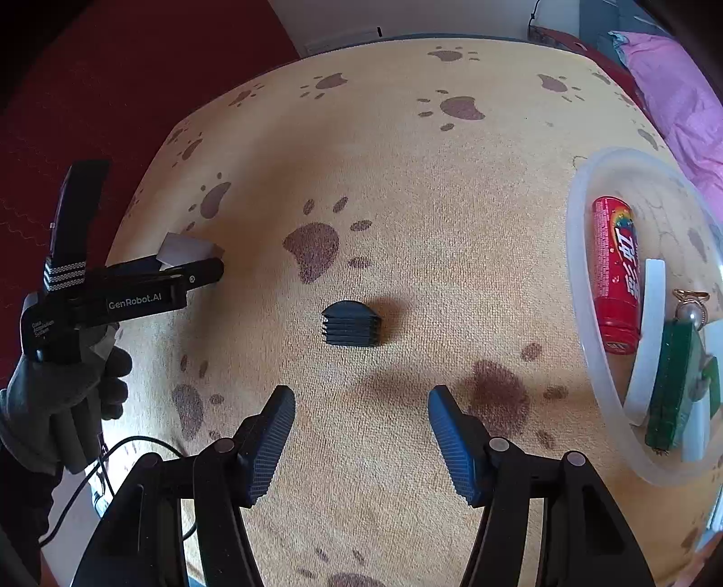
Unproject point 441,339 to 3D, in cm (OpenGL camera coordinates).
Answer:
(4.1, -1.1, -14.3)

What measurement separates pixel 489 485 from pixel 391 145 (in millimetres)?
220

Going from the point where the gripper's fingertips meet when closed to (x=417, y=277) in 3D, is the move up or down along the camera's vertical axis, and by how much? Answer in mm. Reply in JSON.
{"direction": "up", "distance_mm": 60}

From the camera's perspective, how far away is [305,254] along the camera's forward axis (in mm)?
180

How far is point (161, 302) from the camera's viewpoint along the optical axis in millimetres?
133

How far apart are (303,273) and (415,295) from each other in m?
0.073

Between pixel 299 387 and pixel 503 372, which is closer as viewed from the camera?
pixel 503 372

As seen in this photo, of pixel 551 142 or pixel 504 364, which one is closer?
pixel 504 364

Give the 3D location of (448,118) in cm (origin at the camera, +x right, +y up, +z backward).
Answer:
(7.1, 16.6, -18.0)

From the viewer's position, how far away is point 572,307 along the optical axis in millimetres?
126

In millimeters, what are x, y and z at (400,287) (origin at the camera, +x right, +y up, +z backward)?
(21, 17, -156)

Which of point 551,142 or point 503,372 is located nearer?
point 503,372

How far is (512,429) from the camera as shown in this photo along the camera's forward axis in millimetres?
121

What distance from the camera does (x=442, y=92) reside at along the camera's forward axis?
0.191 metres

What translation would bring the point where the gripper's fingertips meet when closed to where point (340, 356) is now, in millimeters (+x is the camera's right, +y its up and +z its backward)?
(-14, 15, -27)

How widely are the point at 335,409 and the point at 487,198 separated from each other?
160mm

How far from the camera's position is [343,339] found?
142 mm

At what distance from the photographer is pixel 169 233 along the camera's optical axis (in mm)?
217

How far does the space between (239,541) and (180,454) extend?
0.187m

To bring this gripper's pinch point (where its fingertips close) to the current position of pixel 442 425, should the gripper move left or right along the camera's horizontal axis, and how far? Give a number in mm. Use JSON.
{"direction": "right", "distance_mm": 30}

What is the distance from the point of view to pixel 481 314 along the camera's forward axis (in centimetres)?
14.0

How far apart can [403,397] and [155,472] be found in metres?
0.119

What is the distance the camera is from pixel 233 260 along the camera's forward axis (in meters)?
0.198

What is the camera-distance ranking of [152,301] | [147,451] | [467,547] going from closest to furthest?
1. [467,547]
2. [152,301]
3. [147,451]

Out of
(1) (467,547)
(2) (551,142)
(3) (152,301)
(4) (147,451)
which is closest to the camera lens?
(1) (467,547)

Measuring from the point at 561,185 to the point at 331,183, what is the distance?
0.557 feet

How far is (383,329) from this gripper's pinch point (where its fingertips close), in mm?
40
